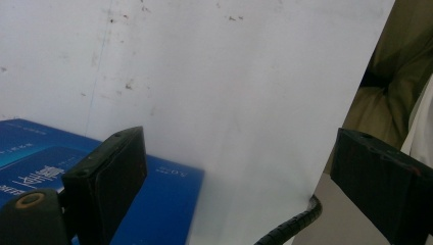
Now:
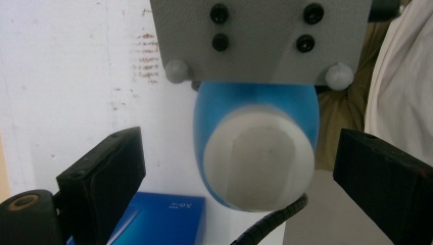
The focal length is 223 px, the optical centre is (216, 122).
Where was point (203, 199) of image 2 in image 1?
[202, 172]
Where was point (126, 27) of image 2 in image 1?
out of view
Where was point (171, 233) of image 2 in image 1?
[157, 201]
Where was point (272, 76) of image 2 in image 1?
moved
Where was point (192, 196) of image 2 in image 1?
[189, 166]
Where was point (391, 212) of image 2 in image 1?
on the gripper
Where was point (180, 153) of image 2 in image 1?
[186, 103]
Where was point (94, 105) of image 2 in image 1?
[83, 9]
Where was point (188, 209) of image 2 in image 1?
[182, 179]
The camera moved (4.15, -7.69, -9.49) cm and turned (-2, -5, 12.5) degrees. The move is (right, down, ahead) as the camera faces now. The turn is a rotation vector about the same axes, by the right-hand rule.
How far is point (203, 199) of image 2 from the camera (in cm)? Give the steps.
Match in image 1: (202, 172)
Lens distortion: small
With the camera's turn undone = (202, 172) rotated by (2, 5, -12.5) degrees = (232, 164)
Shift in y = 164 - 199 = -35 px
Pixels from centre = 164 - 122 = 42 px
Depth = (focal length × move down - pixels from centre × move ahead) / shift = (223 × (-7.69) - 42 × (-9.49)) / (-35) = (-1714.87 - (-398.58)) / (-35) = -1316.29 / (-35) = 37.6 cm
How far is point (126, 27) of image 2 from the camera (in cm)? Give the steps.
Match in image 1: out of view, so can't triangulate
Depth by eye ≈ 32.4 cm
